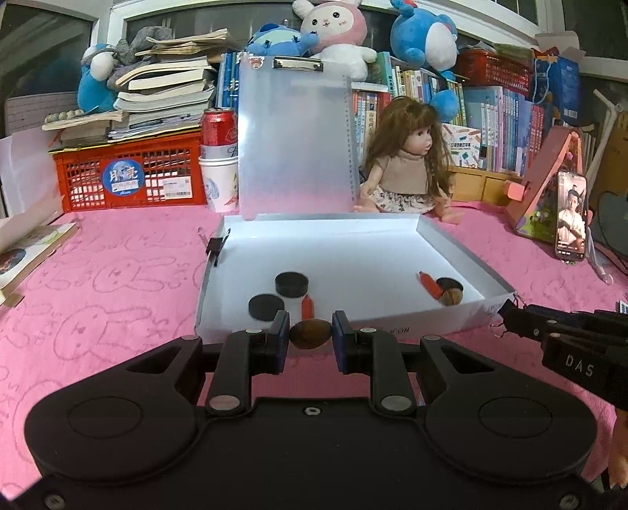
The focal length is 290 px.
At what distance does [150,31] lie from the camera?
457 mm

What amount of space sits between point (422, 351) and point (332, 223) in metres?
0.34

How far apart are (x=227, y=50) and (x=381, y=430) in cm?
61.8

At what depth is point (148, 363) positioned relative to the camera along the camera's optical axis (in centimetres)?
7.4

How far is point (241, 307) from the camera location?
10.46 inches

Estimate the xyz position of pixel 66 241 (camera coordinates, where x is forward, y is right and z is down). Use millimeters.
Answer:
(364, -412, -8)

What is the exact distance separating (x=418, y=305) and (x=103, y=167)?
24.62 inches

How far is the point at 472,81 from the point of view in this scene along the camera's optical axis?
60.2 cm

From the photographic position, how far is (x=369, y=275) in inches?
12.96

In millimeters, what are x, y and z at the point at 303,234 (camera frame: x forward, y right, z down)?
(412, -12, -18)

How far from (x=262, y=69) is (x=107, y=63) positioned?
338 millimetres

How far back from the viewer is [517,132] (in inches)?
24.10

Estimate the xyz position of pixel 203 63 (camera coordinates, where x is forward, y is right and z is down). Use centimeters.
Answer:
(43.1, -19.8, -33.5)

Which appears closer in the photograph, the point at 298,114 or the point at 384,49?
the point at 298,114

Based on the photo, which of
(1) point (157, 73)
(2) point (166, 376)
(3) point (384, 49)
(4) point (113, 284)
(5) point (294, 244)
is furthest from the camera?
(3) point (384, 49)

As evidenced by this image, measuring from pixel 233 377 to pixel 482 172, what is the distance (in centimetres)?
72.5

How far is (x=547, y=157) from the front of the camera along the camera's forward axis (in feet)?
1.41

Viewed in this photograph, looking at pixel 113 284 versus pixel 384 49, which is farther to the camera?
pixel 384 49

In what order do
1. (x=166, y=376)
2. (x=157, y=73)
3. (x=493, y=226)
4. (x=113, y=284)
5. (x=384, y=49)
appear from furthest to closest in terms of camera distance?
1. (x=384, y=49)
2. (x=493, y=226)
3. (x=157, y=73)
4. (x=113, y=284)
5. (x=166, y=376)

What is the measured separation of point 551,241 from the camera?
451 millimetres

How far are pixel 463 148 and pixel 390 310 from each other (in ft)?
1.69

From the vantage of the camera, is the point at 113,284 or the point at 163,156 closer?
the point at 113,284

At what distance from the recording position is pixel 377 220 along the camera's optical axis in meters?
0.43
